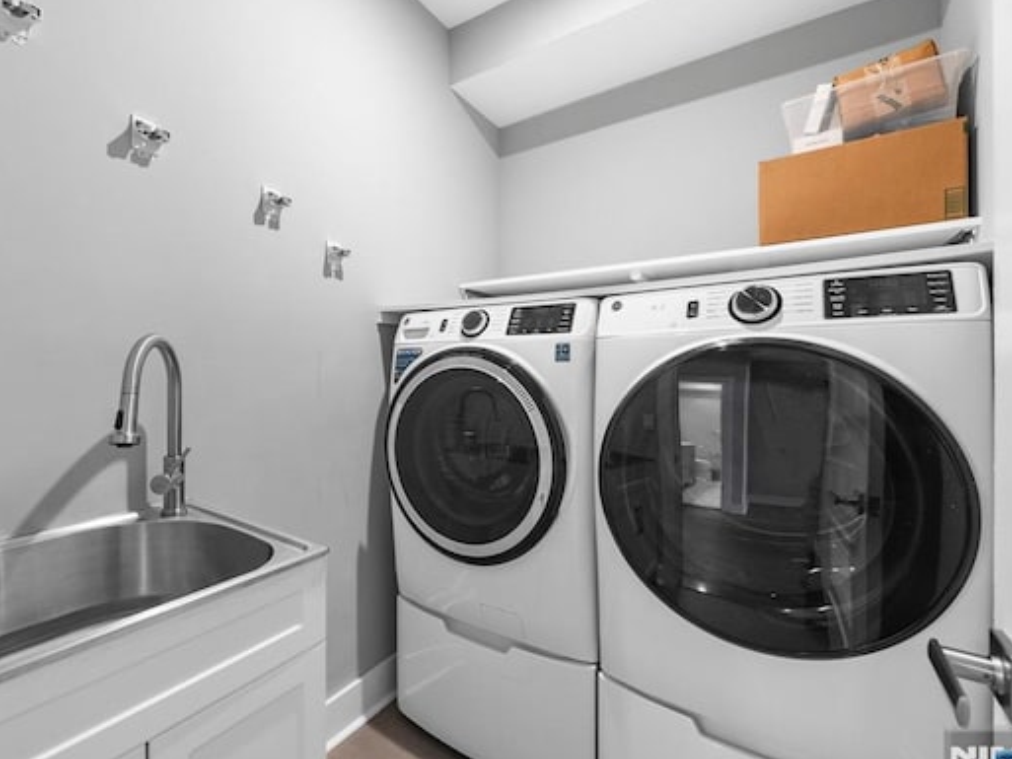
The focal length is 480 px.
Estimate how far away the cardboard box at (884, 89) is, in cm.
130.3
